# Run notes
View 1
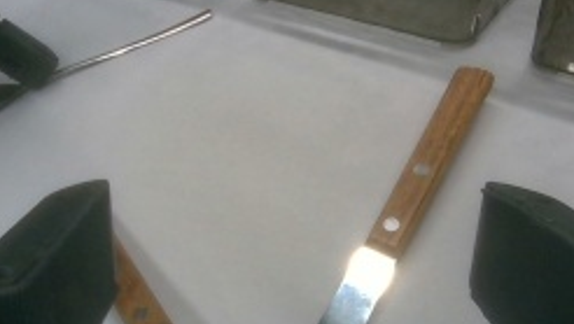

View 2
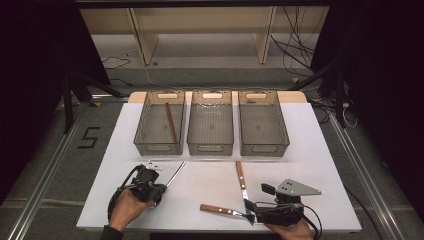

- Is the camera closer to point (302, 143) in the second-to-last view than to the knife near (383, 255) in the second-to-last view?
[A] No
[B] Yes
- A
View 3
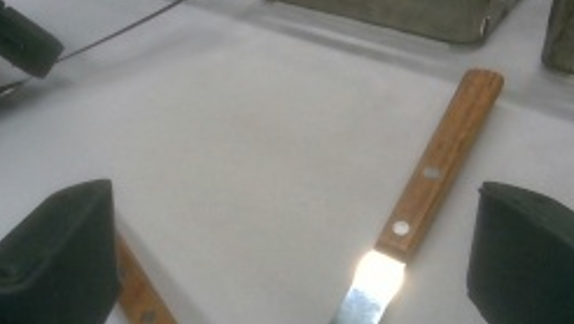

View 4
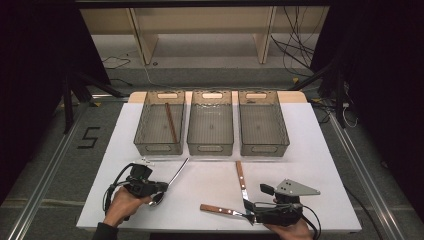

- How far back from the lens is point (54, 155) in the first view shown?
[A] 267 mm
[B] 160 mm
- A
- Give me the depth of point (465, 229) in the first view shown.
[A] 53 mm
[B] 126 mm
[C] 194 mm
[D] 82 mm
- C
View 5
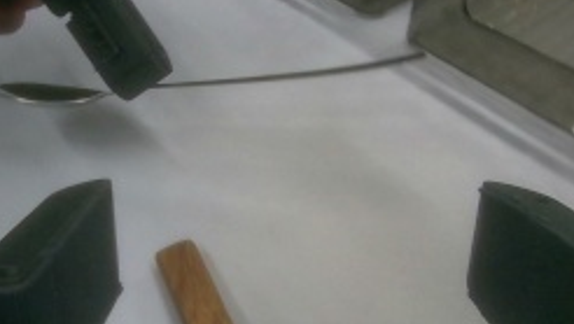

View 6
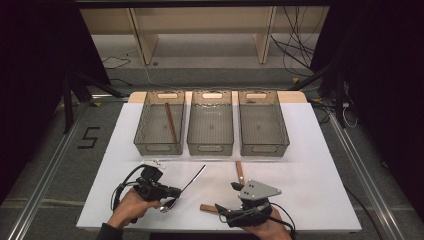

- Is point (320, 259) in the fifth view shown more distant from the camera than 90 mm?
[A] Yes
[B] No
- A
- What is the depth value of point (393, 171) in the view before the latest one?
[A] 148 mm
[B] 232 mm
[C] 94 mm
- B
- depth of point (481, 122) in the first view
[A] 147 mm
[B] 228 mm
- B
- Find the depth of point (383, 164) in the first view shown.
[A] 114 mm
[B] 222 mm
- B
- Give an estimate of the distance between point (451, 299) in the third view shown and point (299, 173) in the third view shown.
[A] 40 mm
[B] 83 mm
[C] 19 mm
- B
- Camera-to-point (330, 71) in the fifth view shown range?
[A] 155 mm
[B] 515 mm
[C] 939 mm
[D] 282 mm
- D
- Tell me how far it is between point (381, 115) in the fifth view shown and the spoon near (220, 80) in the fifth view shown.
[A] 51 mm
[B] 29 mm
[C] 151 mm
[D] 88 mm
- D
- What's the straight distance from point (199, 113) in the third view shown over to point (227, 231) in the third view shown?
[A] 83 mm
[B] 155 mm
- A
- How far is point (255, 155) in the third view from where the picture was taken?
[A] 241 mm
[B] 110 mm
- A
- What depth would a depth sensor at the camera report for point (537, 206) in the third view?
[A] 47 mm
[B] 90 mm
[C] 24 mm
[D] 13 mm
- B
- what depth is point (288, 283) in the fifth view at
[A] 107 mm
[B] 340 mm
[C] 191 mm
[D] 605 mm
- C
